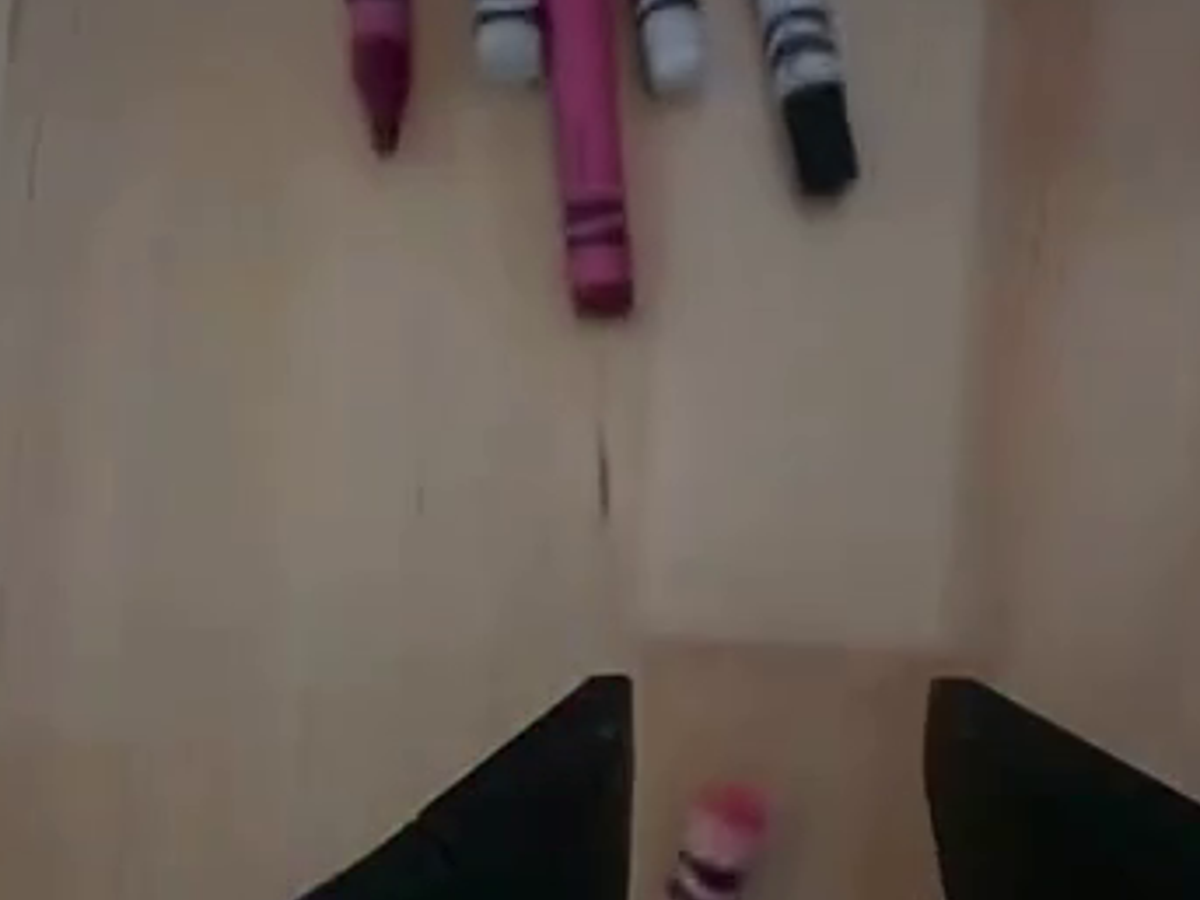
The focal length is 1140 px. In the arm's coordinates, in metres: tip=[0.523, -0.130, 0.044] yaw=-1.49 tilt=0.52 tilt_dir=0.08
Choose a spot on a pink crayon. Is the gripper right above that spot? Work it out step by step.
Pink crayon: pixel (589, 92)
Spot straight below the gripper: (767, 735)
Offset right in the image: about -0.022 m
Offset up in the image: about 0.082 m
Image right, in the arm's axes = (cos(yaw), sin(yaw)) = (cos(-1.49), sin(-1.49)) = (0.081, -0.997)
Image up, in the arm's axes = (-sin(yaw), cos(yaw)) = (0.997, 0.081)
Move = offset right * image right + offset up * image up = -0.022 * (0.081, -0.997) + 0.082 * (0.997, 0.081) = (0.080, 0.029) m
New position = tip + move = (0.523, -0.130) + (0.080, 0.029) = (0.603, -0.101) m
Length of the move = sqrt(0.080^2 + 0.029^2) = 0.085 m
Lined up (within 0.02 m)? 0.085 >= 0.02, so no
